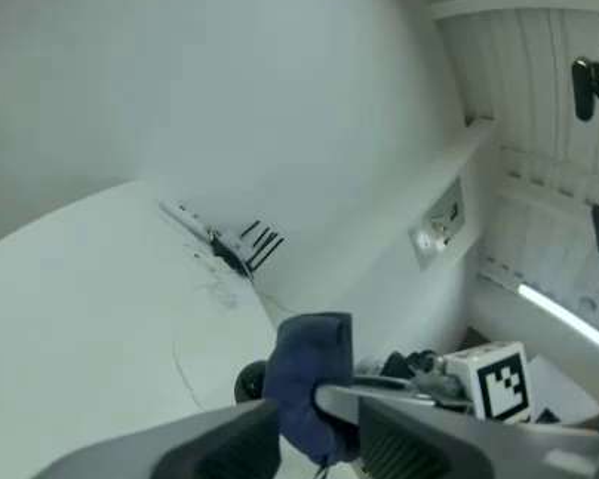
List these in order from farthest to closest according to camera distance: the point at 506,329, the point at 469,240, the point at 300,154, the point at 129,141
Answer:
the point at 506,329
the point at 469,240
the point at 300,154
the point at 129,141

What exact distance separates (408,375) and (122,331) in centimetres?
181.7

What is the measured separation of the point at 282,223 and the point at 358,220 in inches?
19.27

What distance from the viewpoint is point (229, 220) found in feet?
3.476

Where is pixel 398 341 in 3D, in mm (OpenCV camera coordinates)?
(949, 947, 1853)

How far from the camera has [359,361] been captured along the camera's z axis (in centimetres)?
164.4

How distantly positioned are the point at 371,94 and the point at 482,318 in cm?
393.0

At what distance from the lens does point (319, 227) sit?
1276 mm

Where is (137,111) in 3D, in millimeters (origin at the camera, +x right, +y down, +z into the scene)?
(-624, -528, 750)

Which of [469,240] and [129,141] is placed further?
[469,240]

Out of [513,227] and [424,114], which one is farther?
[513,227]

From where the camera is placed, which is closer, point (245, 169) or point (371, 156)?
point (245, 169)

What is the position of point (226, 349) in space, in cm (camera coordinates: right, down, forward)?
(-13.8, 19.6, 36.4)

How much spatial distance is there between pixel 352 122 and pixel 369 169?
11.41 inches

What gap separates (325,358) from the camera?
16.7 cm

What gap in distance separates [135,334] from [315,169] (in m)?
1.079

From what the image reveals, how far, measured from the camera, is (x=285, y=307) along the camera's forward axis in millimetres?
1291

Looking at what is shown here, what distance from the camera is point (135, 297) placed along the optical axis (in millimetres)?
293

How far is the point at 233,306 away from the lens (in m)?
0.562

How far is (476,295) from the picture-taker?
2944 mm

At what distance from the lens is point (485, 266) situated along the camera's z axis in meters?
2.553

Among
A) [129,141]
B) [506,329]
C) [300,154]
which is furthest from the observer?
[506,329]

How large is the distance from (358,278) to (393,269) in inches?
11.67
